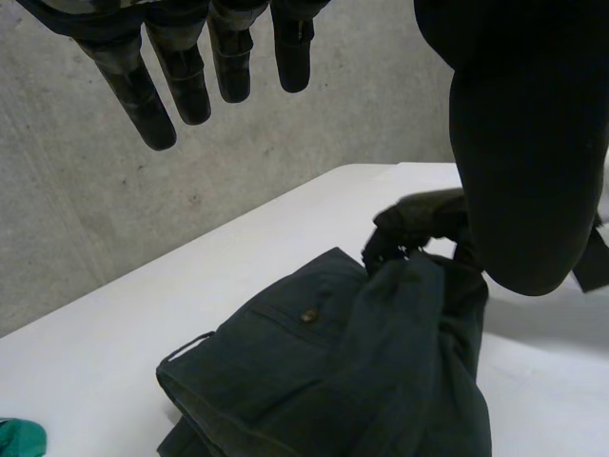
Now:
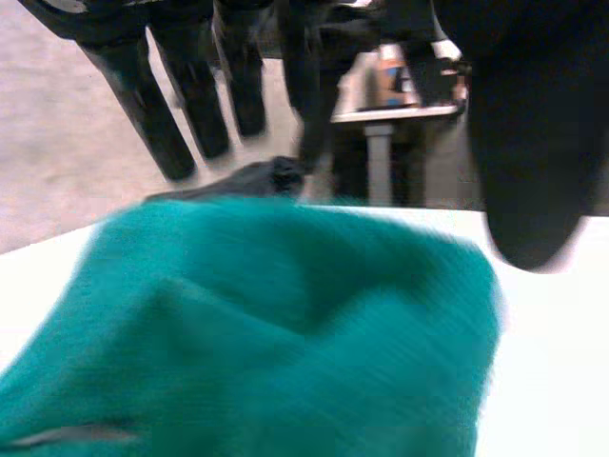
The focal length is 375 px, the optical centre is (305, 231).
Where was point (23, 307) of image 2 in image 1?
[282, 264]
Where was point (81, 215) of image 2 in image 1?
[287, 181]
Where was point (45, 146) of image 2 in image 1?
[261, 124]
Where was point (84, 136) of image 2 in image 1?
[287, 111]
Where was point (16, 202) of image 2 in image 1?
[245, 173]
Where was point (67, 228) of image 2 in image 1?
[278, 193]
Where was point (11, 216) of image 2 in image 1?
[243, 185]
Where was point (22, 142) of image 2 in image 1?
[247, 123]
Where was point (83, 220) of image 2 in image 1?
[288, 184]
